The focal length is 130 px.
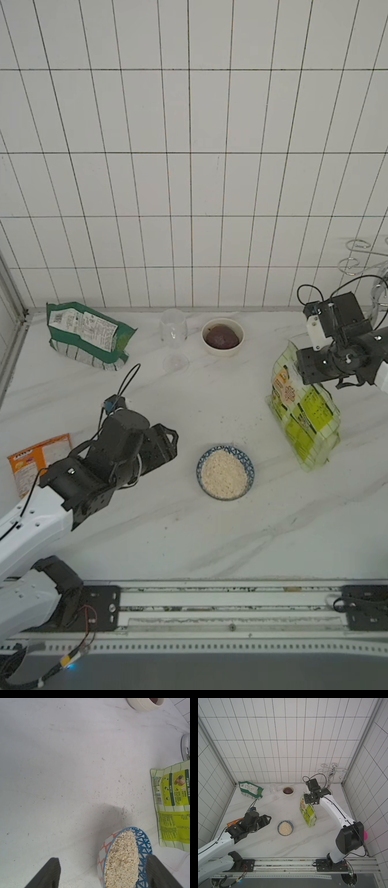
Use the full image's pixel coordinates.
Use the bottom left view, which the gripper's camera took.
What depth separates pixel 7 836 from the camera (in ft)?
0.56

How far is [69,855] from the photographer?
0.22m

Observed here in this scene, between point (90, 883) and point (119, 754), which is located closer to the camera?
point (90, 883)

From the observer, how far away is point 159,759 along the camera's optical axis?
1.314 feet

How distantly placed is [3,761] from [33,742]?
49 millimetres

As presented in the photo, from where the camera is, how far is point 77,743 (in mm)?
238

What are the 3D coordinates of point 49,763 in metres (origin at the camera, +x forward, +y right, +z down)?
(0.207, -0.071, -0.044)

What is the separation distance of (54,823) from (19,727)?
0.463ft

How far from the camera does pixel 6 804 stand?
173 millimetres

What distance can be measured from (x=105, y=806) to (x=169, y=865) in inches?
11.74

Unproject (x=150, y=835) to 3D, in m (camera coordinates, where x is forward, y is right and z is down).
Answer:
(0.353, 0.150, 0.106)

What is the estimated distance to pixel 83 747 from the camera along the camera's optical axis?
0.24 metres

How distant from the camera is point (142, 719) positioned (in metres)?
0.36

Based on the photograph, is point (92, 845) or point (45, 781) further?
point (92, 845)

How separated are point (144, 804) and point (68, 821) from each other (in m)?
0.21

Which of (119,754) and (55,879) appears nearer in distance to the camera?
(55,879)

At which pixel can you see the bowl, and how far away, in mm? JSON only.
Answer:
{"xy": [142, 845], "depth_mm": 258}

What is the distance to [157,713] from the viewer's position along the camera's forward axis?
16.26 inches
